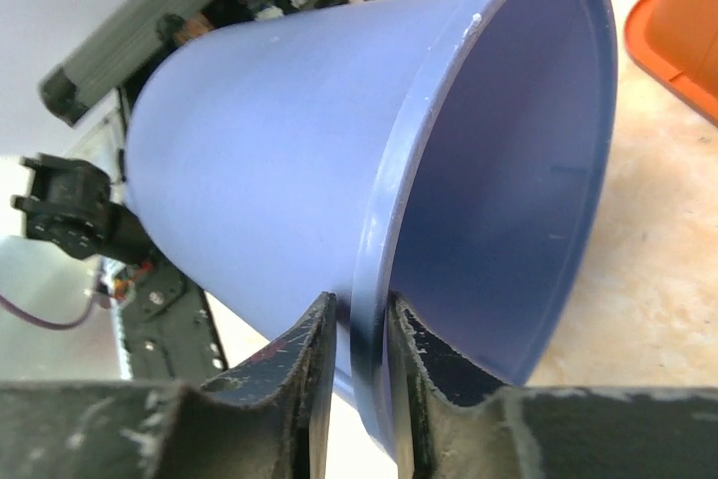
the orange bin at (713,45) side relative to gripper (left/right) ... right
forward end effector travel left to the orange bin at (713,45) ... 8 inches
